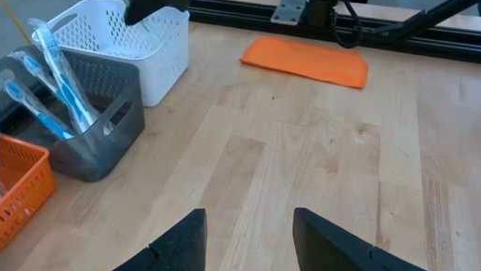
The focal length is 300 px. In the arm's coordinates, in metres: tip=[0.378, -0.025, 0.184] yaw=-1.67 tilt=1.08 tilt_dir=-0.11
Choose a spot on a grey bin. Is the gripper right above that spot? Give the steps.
Grey bin: pixel (86, 155)
Going straight down, the gripper lands: below the picture
Error right in the picture ≈ -0.153 m
Error up in the picture ≈ 0.167 m
Picture right, in the arm's axes = (cos(yaw), sin(yaw)) = (cos(-1.67), sin(-1.67)) = (-0.099, -0.995)
Picture up, in the arm's axes = (-sin(yaw), cos(yaw)) = (0.995, -0.099)
Move = error right · picture right + error up · picture up = -0.153 · (-0.099, -0.995) + 0.167 · (0.995, -0.099) = (0.181, 0.136) m
Goal = tip + move = (0.378, -0.025) + (0.181, 0.136) = (0.559, 0.111) m
Length of the move = √(0.181² + 0.136²) = 0.226 m
Lined up (within 0.02 m)? 0.226 ≥ 0.02, so no
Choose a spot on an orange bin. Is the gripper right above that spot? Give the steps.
Orange bin: pixel (22, 182)
Going straight down, the gripper lands: below the picture
Error right in the picture ≈ -0.205 m
Error up in the picture ≈ 0.128 m
Picture right, in the arm's axes = (cos(yaw), sin(yaw)) = (cos(-1.67), sin(-1.67)) = (-0.099, -0.995)
Picture up, in the arm's axes = (-sin(yaw), cos(yaw)) = (0.995, -0.099)
Move = error right · picture right + error up · picture up = -0.205 · (-0.099, -0.995) + 0.128 · (0.995, -0.099) = (0.148, 0.191) m
Goal = tip + move = (0.378, -0.025) + (0.148, 0.191) = (0.526, 0.166) m
Length of the move = √(0.148² + 0.191²) = 0.242 m
Lined up (within 0.02 m)? 0.242 ≥ 0.02, so no
